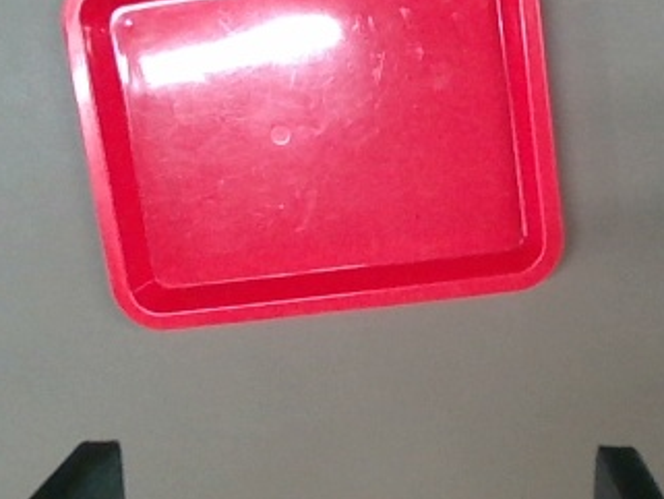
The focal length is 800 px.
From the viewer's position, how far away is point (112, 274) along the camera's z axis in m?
0.61

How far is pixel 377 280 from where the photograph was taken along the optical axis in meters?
0.60

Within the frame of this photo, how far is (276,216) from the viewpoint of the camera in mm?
612

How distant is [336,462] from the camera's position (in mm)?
653

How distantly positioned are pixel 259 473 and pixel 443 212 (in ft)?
0.84

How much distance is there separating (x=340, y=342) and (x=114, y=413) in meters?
0.19

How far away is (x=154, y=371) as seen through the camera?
65.3 centimetres

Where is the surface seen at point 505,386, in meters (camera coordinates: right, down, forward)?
(0.136, 0.106, 0.622)

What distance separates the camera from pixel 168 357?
2.129 ft

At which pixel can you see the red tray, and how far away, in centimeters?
(321, 123), 59.2 centimeters

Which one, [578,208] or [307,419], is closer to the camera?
[578,208]

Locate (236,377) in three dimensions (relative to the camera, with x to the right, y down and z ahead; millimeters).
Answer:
(-73, 99, 646)

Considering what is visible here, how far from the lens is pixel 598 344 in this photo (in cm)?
60.6

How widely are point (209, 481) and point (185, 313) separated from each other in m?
0.15

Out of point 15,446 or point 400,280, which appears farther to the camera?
point 15,446

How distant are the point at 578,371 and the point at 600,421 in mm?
45

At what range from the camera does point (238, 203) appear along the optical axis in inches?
24.16

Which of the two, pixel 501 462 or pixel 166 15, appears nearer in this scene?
pixel 166 15
